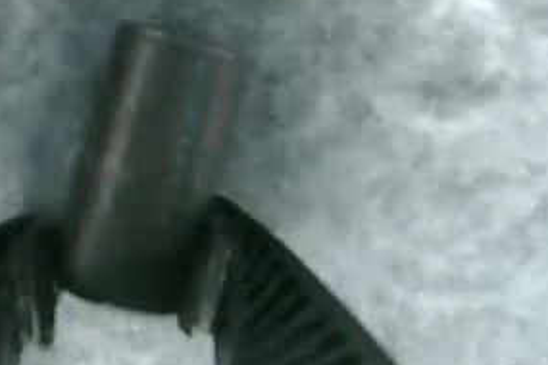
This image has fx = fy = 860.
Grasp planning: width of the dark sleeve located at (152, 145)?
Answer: 1.8 cm
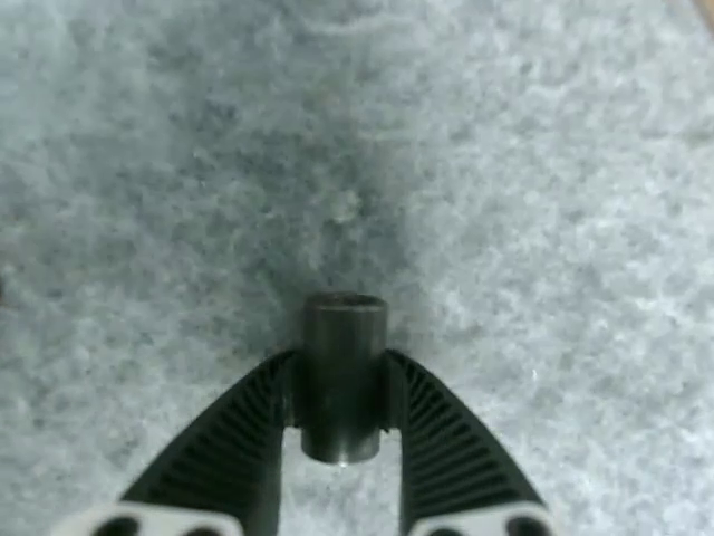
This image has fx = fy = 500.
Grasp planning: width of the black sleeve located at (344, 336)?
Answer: 2.1 cm
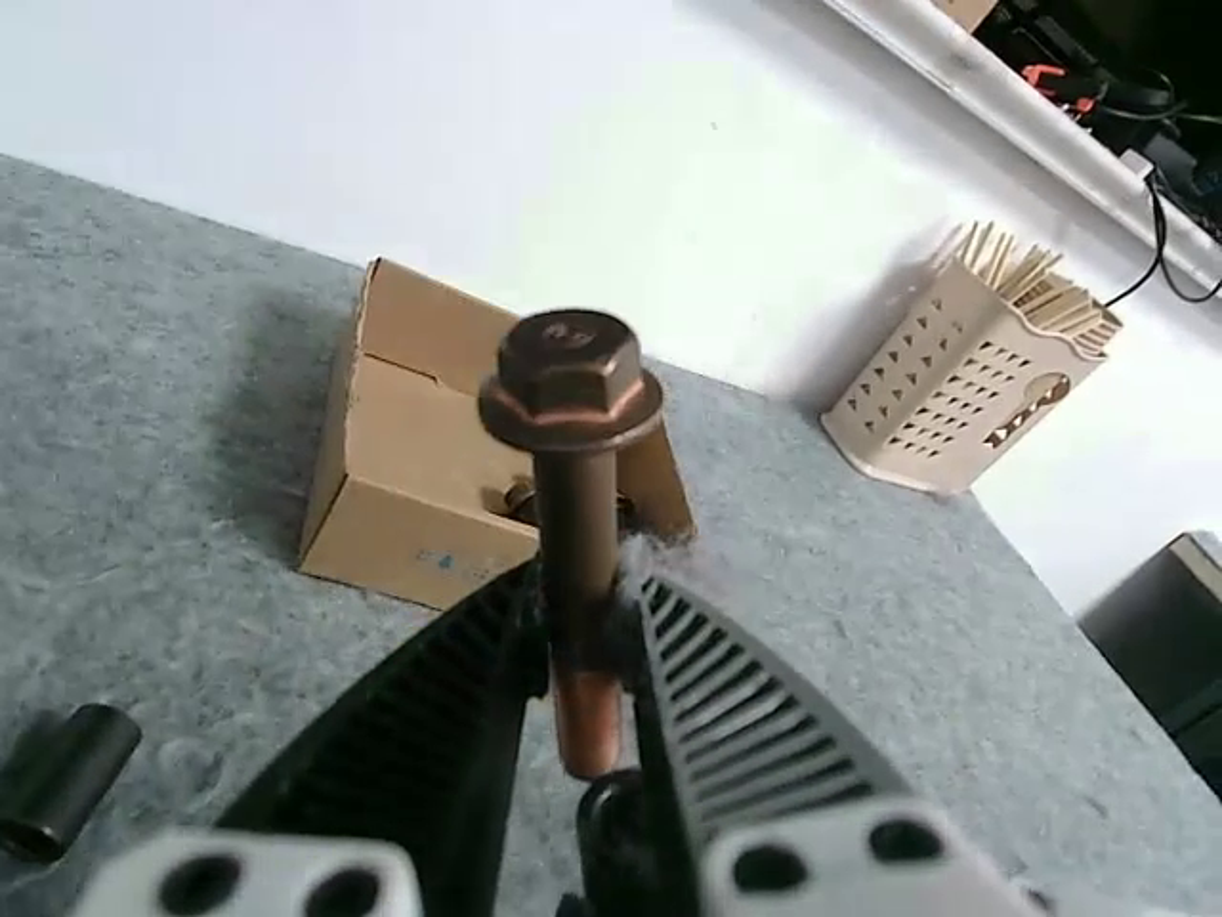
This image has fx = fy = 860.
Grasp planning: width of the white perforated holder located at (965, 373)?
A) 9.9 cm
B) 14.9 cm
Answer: B)
